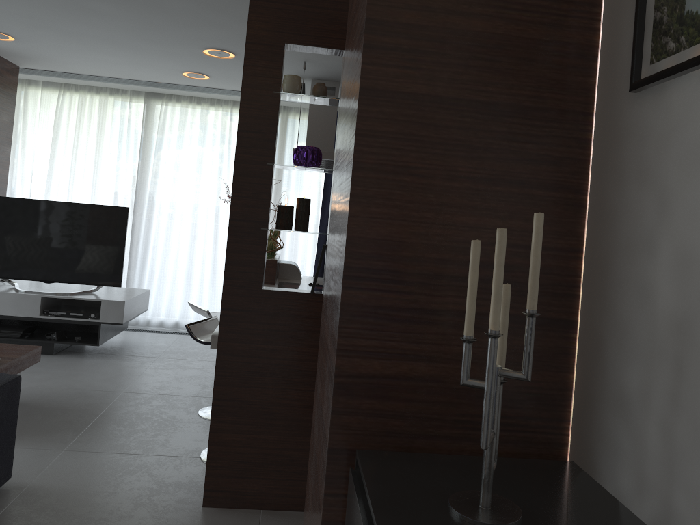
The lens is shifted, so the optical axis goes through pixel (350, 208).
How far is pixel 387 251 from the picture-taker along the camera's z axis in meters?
1.06

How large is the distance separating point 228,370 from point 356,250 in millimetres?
1844

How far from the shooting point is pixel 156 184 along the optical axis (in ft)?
21.7

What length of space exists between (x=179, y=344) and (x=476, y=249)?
18.1 ft

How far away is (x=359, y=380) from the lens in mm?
1056

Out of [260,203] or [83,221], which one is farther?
[83,221]

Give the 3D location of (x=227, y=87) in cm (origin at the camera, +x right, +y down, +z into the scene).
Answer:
(-121, -119, 597)

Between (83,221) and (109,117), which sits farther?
(109,117)

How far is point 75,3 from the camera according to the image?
12.5ft

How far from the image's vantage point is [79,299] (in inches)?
198

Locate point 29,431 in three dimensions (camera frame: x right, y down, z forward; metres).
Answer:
(-1.79, 1.24, 3.36)

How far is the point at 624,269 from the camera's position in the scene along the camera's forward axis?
96 cm

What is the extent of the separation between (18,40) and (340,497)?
5012 mm

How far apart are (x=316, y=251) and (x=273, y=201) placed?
73 centimetres

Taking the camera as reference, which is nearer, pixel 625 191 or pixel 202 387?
pixel 625 191

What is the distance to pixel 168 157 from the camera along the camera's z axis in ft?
21.7

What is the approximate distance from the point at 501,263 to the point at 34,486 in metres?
2.79

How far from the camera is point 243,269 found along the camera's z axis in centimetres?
271

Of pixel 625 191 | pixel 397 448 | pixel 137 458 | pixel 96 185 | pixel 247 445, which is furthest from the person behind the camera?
pixel 96 185

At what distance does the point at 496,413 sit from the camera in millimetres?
845

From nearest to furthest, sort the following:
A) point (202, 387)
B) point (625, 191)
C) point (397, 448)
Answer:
point (625, 191) → point (397, 448) → point (202, 387)

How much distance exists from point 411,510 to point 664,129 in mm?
654

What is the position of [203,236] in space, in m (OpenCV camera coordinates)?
(-1.61, 0.30, 6.65)
